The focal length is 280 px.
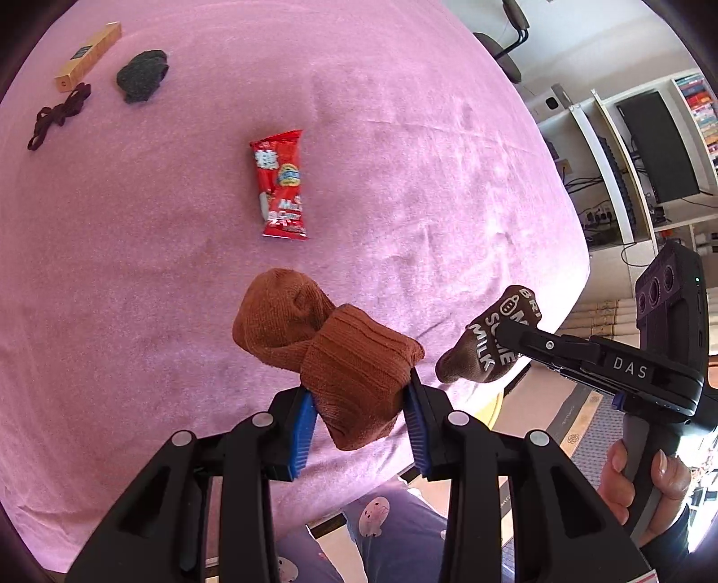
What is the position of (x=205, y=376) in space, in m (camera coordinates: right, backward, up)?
(-0.120, -0.185, -0.060)

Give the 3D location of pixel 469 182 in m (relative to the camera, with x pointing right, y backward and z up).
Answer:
(0.148, -0.330, 0.159)

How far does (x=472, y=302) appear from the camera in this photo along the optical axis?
11.92 inches

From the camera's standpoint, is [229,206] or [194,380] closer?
[194,380]

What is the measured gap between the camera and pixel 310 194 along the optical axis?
0.238 m

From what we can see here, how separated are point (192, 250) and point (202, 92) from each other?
183mm

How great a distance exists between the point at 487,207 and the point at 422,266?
15.6 cm

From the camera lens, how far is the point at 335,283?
23.9 centimetres

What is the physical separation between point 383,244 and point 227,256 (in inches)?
5.71

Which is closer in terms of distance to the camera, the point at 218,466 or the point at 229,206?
the point at 218,466

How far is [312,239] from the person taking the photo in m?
0.234

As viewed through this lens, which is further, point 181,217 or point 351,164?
point 351,164

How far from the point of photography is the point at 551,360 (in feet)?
0.447

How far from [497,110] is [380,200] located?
0.401 metres

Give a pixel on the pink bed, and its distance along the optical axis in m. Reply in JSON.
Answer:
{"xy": [157, 292], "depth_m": 0.176}

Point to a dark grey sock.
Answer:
(142, 76)

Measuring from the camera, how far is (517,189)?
0.378 meters

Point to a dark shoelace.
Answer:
(56, 117)

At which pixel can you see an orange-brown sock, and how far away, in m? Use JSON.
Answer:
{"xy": [332, 350], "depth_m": 0.096}

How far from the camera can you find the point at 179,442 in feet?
0.200

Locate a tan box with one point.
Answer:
(88,50)

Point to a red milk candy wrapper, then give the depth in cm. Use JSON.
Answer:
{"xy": [281, 184], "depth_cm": 20.7}

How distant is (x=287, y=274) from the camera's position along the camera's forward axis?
10.8cm
